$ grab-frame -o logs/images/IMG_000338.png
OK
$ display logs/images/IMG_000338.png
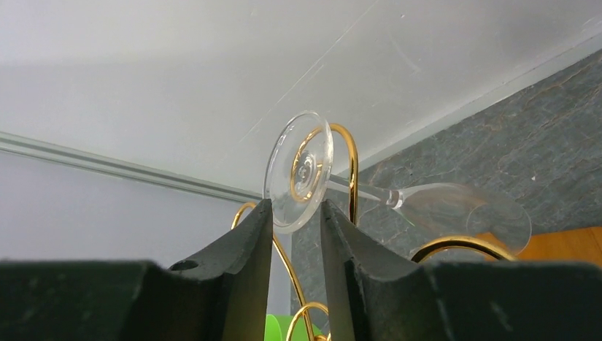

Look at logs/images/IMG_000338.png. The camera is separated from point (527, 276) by 0.034 metres.
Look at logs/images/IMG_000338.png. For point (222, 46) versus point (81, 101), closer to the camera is point (222, 46).
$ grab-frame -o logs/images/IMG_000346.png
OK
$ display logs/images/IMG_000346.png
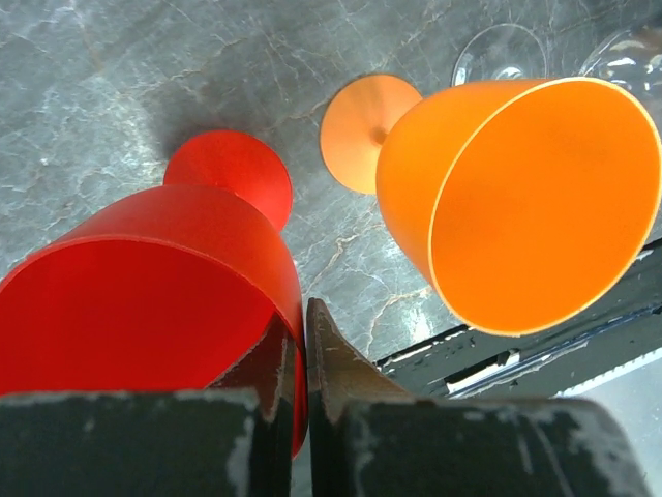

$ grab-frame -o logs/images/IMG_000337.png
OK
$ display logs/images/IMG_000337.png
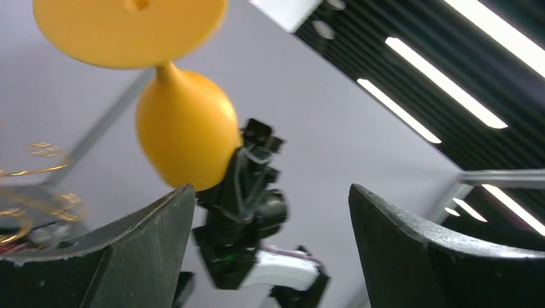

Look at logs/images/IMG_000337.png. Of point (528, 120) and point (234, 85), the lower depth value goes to point (234, 85).
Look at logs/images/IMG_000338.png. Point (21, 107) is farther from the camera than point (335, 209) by 0.398 metres.
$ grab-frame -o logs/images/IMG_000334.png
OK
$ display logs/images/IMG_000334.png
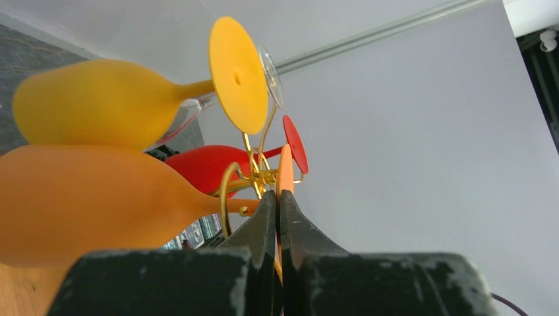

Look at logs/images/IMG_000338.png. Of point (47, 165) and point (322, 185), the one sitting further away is point (47, 165).
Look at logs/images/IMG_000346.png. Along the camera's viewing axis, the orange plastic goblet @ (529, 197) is 0.190 metres out.
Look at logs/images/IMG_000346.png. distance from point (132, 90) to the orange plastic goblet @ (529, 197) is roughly 0.212 metres
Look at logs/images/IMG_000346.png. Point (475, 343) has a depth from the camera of 0.378 metres.
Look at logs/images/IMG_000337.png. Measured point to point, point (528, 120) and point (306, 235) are 2.127 metres apart.
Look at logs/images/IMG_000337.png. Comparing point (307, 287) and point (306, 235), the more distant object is point (306, 235).
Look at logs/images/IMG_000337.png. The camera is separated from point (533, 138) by 2.061 metres.
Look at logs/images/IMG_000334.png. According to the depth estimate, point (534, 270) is 0.753 metres from the camera.
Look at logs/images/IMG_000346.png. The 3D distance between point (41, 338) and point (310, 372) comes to 0.086 metres.
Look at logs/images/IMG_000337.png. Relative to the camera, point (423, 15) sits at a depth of 2.126 metres.
